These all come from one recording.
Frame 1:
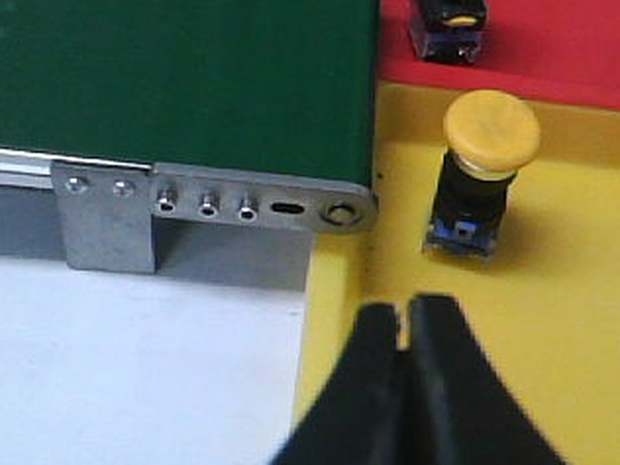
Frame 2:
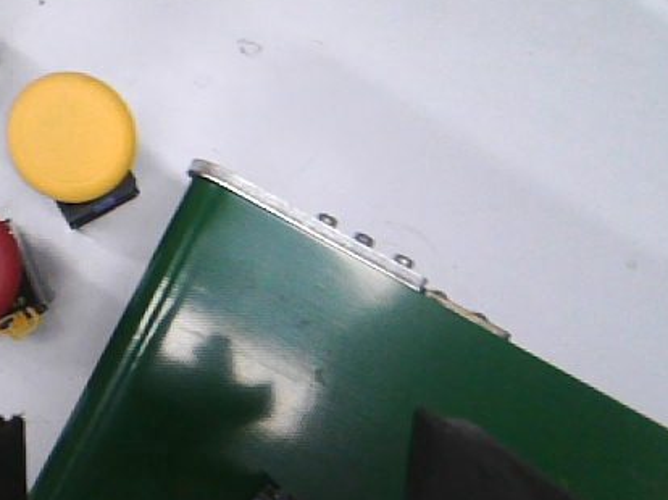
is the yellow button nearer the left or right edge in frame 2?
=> left
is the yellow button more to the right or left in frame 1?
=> right
